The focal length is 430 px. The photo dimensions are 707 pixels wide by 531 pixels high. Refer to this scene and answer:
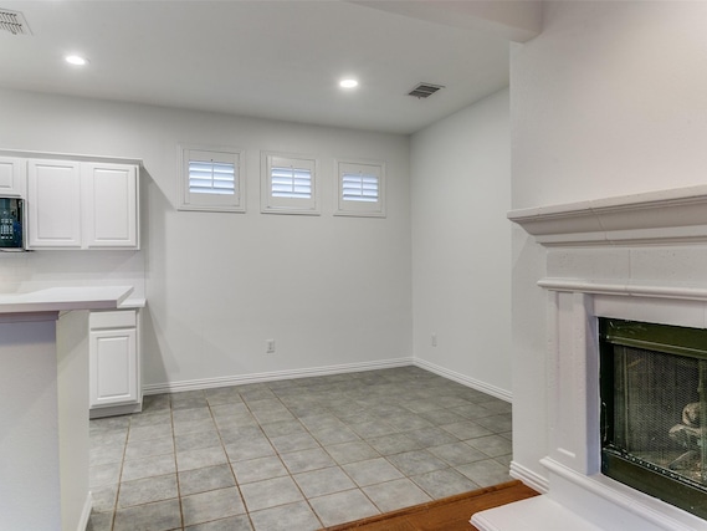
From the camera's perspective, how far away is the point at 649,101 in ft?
5.84

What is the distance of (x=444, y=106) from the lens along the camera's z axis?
167 inches

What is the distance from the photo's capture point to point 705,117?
1.60 meters

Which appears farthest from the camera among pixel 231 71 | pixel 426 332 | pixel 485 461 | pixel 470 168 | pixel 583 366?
pixel 426 332

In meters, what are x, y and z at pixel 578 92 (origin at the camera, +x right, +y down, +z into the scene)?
(1.07, -0.82, 2.07)

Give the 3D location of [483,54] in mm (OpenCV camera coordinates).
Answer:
(953, -1545, 3176)

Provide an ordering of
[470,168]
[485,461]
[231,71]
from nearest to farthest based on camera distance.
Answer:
[485,461] → [231,71] → [470,168]

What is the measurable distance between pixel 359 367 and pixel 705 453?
142 inches

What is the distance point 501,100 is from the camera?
3.82m

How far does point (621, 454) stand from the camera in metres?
1.89

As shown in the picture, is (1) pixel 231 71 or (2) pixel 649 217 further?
(1) pixel 231 71

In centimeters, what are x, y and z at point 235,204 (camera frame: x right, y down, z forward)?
(-122, -63, 446)

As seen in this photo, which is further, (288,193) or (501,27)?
(288,193)

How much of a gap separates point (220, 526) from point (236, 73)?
123 inches

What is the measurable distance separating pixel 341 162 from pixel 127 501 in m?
3.74

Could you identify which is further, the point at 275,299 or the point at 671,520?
the point at 275,299

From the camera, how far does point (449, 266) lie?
460 cm

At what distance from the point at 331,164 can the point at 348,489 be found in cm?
346

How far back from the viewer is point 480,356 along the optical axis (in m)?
4.17

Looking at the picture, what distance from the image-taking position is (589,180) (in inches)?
80.0

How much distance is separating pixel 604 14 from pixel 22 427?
9.28ft

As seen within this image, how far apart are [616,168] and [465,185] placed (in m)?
2.42

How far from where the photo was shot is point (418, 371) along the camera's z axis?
4.96 meters
